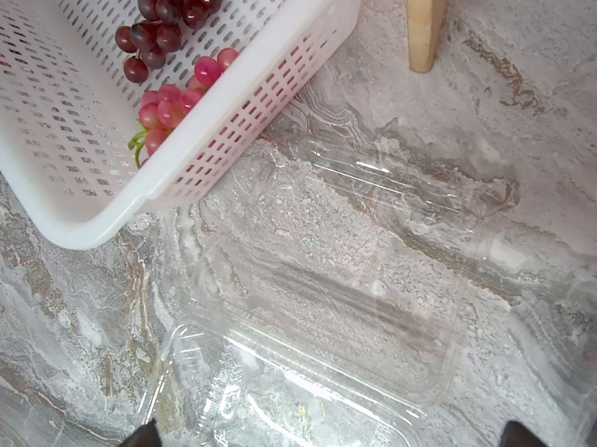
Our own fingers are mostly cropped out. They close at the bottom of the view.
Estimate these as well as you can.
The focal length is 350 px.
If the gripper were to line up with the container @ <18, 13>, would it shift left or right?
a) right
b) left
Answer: b)
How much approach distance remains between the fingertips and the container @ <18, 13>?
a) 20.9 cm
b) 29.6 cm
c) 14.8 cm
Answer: b)
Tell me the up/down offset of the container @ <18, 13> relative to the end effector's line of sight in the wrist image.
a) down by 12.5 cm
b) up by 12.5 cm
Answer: b)
